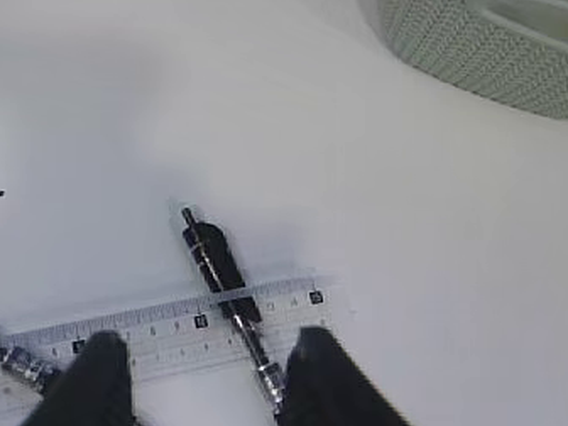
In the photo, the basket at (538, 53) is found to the right of the gripper.
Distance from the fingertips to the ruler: 21.8 cm.
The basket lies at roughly 33.1 cm from the camera.
